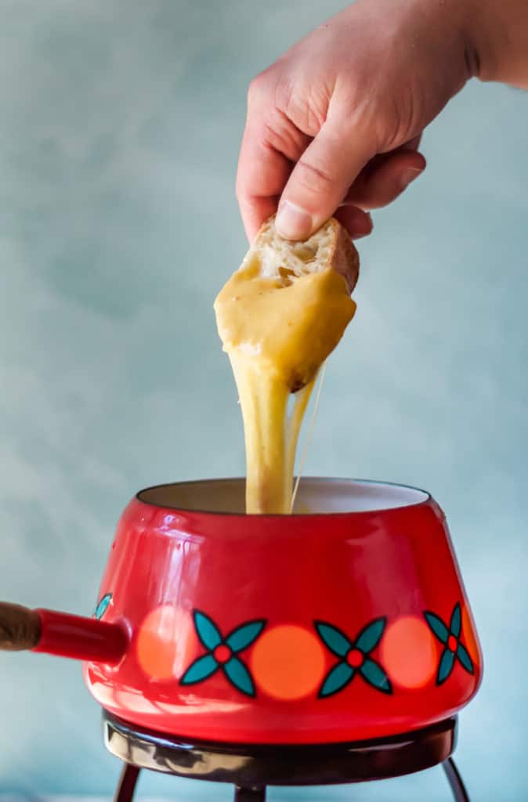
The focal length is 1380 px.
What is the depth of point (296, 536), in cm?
57.9
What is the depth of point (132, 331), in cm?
101.0
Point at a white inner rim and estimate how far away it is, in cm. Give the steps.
Pixel: (304, 499)
Endpoints: (138, 494), (427, 496)
Span in pixels = √((427 - 138)² + (496 - 494)²) = 289 px
Actual span ≈ 14.7 cm
Depth = focal length × actual span / span in pixels = 1380 × 14.7 / 289 = 70.2 cm
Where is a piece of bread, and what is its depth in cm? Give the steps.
Pixel: (305, 254)
Endpoints: (249, 251), (359, 256)
Span in pixels = √((359 - 249)² + (256 - 251)²) = 110 px
Actual span ≈ 5.6 cm
Depth = focal length × actual span / span in pixels = 1380 × 5.6 / 110 = 70.3 cm
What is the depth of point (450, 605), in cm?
61.0
